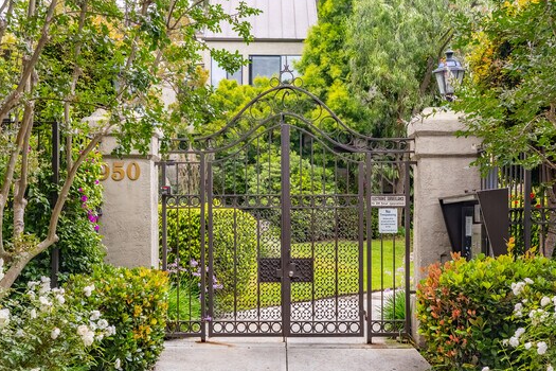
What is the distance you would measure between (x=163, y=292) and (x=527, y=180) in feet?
13.0

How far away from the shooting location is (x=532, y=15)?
4179 mm

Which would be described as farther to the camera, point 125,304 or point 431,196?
point 431,196

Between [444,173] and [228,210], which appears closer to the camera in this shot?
[444,173]

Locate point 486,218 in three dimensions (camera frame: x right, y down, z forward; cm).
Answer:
(214, 34, 640)

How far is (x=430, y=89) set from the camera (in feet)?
63.2

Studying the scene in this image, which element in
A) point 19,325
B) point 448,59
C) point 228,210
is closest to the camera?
point 19,325

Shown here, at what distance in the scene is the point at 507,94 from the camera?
13.9 feet

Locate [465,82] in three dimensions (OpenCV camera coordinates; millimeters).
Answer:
(2651, -1459, 8863)

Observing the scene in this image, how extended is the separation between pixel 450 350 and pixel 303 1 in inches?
966

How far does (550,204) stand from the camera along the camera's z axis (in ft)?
25.0

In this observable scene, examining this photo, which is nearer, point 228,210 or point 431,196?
point 431,196

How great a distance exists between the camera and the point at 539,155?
5447 mm

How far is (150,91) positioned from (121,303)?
209cm

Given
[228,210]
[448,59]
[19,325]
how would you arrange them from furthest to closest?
[228,210] > [448,59] > [19,325]

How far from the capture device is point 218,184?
14.2m

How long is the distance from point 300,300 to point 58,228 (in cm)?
352

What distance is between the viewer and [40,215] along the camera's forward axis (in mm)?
6580

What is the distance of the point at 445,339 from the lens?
5779mm

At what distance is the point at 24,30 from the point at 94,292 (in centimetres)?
242

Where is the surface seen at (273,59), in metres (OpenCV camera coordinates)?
(-0.18, -5.25, 26.33)

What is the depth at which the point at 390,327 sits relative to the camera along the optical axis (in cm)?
824

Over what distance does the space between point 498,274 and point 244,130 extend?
1206 centimetres
